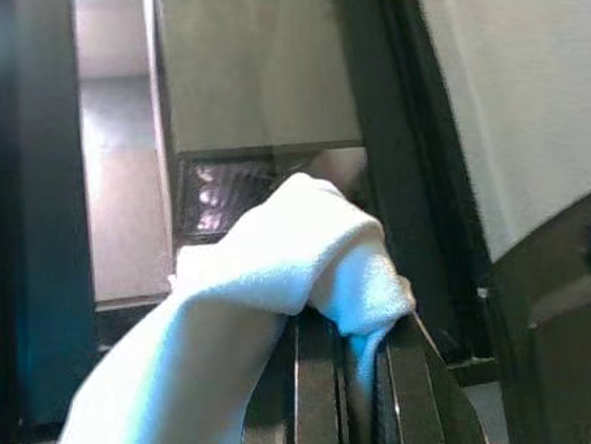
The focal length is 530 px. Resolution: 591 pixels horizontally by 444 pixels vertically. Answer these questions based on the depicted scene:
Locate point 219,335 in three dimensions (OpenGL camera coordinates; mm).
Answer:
(-12, -17, -82)

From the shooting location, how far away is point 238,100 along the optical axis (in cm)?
78.8

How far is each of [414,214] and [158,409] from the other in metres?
0.667

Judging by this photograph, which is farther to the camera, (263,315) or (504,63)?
(504,63)

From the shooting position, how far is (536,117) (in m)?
0.647

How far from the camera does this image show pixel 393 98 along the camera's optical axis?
785 mm

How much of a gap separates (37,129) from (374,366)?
0.626 meters

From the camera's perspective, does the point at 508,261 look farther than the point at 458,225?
No

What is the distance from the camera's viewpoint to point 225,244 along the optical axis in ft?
0.293

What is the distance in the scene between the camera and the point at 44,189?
589 mm

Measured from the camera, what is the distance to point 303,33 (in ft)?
2.667

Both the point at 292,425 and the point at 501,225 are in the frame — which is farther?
the point at 501,225

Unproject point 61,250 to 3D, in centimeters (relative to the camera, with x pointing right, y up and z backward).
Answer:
(-25.5, -3.1, -57.3)

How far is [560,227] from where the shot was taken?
0.376m

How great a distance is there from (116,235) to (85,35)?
11.11 inches

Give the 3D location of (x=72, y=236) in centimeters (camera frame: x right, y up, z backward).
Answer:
(-24.8, -1.6, -58.2)

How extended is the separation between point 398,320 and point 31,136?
0.622m

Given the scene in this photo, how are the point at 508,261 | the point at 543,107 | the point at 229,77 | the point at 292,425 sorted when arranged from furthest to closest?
the point at 229,77 → the point at 543,107 → the point at 508,261 → the point at 292,425

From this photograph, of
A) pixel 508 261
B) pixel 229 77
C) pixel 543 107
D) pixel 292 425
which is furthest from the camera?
pixel 229 77

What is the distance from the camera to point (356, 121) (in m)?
0.772

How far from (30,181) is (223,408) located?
0.584 metres

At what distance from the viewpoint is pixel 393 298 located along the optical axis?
8.2 centimetres

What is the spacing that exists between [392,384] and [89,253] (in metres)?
0.566
